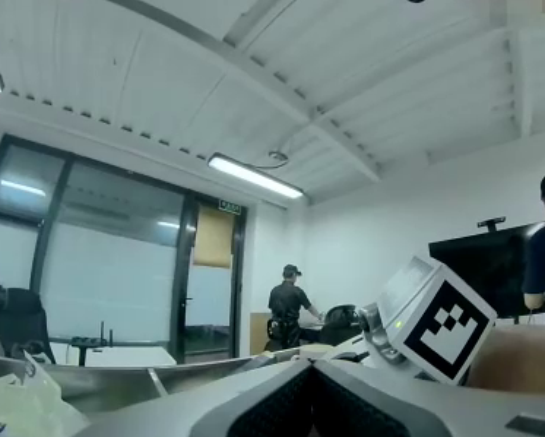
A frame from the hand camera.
The spot at pixel (441,129) lies at roughly 6.2 feet from the camera.
For the spot at pixel (385,108) versus the spot at pixel (496,303), the deeper object is the spot at pixel (385,108).
In this photo, of the spot at pixel (412,132) and the spot at pixel (158,323), the one closer to the camera is the spot at pixel (412,132).
